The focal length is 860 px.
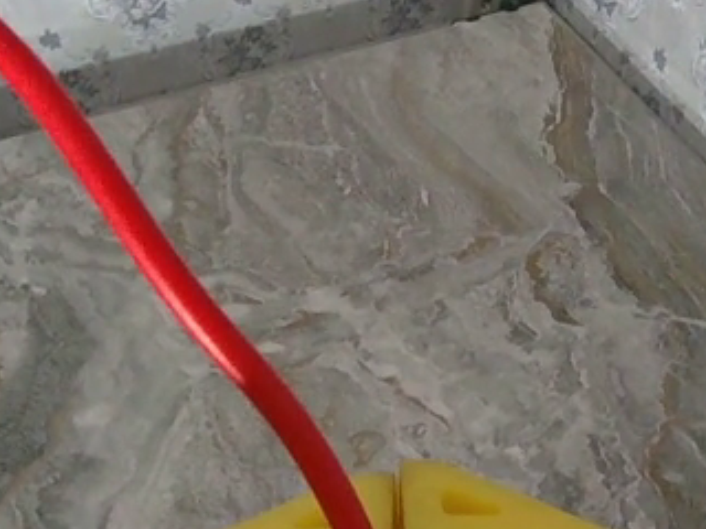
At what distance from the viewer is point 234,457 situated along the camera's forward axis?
34.5 centimetres

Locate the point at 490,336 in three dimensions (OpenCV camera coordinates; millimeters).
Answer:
(60, 31, 379)

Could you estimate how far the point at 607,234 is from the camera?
0.41 meters

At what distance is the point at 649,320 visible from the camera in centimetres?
38.4

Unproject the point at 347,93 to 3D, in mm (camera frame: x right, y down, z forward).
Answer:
(-3, -97, 481)

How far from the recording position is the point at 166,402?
1.183 feet

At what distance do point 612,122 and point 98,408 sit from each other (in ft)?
0.99

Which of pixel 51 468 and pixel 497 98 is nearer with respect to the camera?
pixel 51 468

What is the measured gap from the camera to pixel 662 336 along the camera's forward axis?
0.38 metres

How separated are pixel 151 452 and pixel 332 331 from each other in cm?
8.9

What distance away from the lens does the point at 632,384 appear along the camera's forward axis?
0.36 metres

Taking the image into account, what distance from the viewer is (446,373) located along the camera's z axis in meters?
0.37

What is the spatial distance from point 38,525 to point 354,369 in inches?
5.23

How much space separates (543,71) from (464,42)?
0.172 feet

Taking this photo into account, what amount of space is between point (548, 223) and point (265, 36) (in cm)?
24.0

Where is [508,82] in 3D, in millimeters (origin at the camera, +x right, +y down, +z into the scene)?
(90, -105, 486)

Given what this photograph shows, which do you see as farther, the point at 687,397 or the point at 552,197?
the point at 552,197

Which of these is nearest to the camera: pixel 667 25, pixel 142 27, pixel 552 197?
pixel 552 197

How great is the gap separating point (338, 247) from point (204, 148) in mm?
98

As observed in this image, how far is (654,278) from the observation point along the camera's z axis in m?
0.40

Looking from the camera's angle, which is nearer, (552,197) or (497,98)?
(552,197)

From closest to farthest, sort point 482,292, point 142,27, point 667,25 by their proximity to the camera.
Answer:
point 482,292, point 667,25, point 142,27

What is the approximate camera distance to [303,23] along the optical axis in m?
0.56
